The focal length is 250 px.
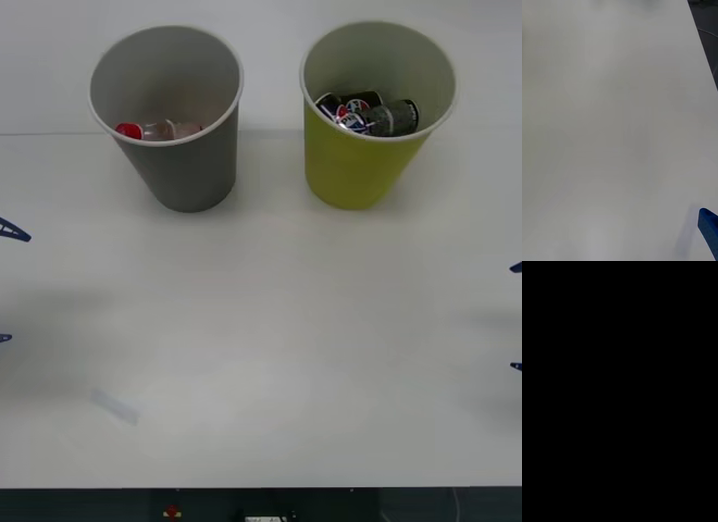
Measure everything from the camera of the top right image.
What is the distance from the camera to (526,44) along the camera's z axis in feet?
1.868

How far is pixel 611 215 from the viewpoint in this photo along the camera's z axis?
0.360 metres

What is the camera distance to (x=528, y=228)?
346 millimetres

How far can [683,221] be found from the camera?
14.03 inches

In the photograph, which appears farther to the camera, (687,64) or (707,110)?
(687,64)

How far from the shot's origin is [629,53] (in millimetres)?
554

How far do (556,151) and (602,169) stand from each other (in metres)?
0.087

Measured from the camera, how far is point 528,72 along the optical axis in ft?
1.711

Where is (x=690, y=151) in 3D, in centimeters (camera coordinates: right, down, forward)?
(11.8, 3.6, 42.1)

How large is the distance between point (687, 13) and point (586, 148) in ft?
1.442

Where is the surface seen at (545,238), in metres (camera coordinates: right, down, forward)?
(-0.107, 0.154, 0.339)

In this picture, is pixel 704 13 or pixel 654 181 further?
pixel 704 13

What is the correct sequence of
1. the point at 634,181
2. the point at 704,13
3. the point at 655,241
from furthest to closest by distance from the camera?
the point at 704,13, the point at 634,181, the point at 655,241

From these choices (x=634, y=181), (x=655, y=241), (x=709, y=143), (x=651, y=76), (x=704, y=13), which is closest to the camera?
(x=655, y=241)

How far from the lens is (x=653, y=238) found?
0.343 m

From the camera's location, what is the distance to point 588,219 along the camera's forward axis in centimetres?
35.5

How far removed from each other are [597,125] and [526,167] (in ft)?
0.466

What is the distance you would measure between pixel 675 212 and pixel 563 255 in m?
0.172

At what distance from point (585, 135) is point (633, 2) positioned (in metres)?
0.413

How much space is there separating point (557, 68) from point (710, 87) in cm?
31.3

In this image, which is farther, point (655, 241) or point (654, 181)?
point (654, 181)

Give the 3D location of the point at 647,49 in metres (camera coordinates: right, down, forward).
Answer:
(0.060, -0.177, 0.561)

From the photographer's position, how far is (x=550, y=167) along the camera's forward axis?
0.401m
